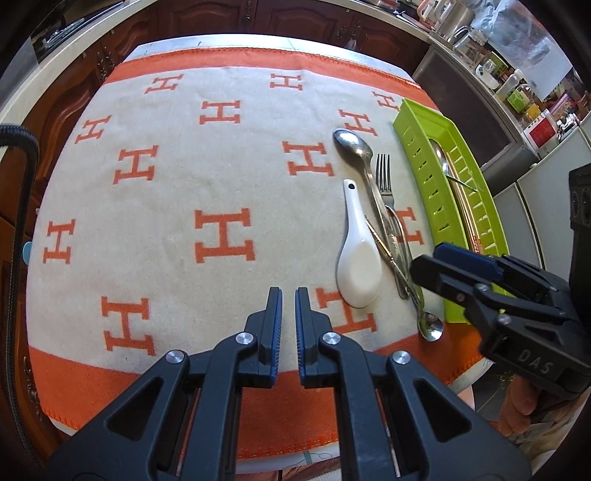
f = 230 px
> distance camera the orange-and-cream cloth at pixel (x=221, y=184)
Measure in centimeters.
19.2 cm.
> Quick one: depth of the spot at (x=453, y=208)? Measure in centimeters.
18.7 cm.
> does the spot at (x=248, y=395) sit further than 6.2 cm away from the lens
Yes.
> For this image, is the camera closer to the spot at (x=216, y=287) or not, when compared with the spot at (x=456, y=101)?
Yes.
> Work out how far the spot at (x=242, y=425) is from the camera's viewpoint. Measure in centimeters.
12.0 cm.
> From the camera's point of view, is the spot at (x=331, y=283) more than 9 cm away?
Yes.
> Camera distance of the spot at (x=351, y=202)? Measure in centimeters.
20.3 cm.
